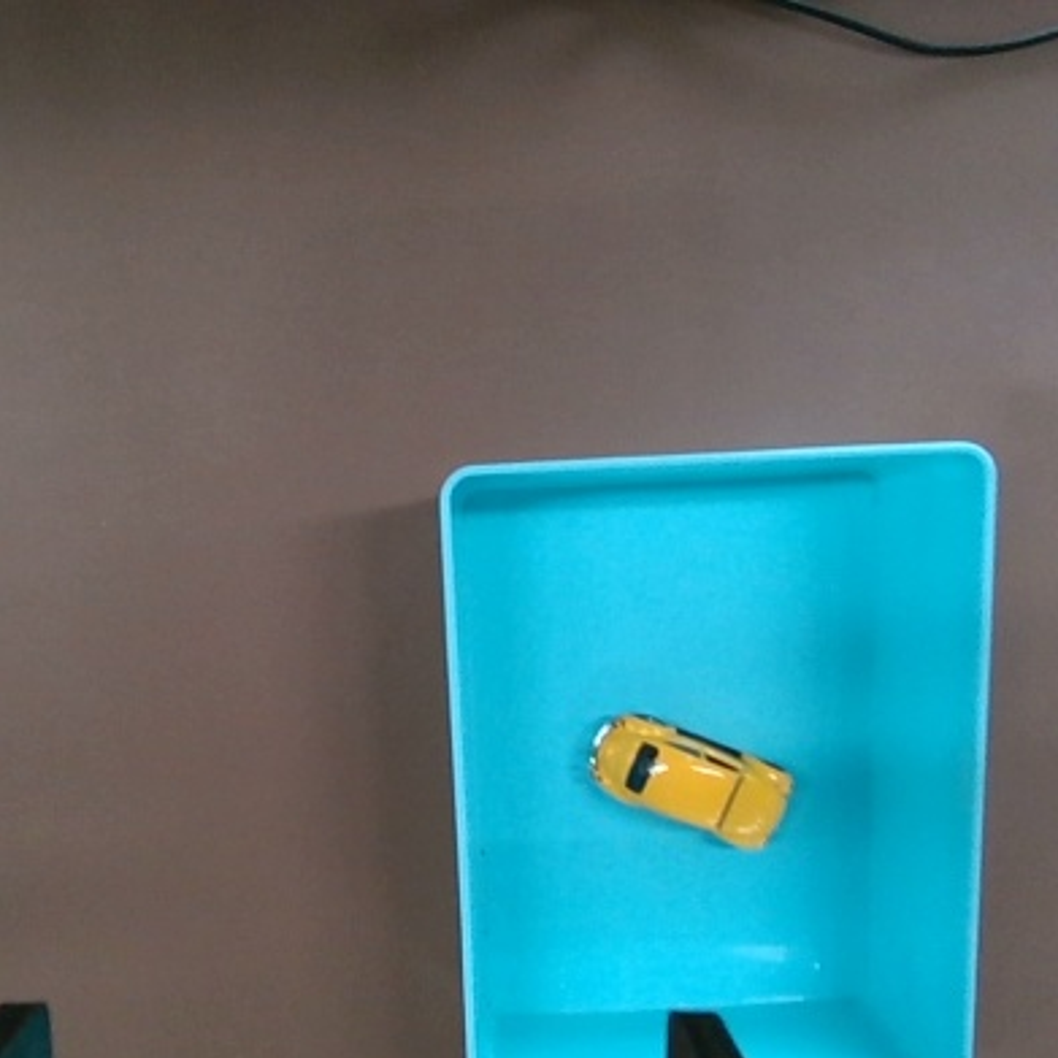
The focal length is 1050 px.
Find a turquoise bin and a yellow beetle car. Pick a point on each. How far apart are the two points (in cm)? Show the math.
Turquoise bin: at (775, 602), depth ≈ 56.1 cm
Yellow beetle car: at (675, 772), depth ≈ 53.3 cm
Difference across the image ≈ 10.7 cm
Depth difference = 56.1 - 53.3 = 2.8 cm
Straight-line distance = sqrt(difference across the image^2 + depth difference^2) = sqrt(10.7^2 + 2.8^2) = 11.1 cm
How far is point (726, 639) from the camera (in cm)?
56.4
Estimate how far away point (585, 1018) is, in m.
0.589
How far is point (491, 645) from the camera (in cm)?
56.5
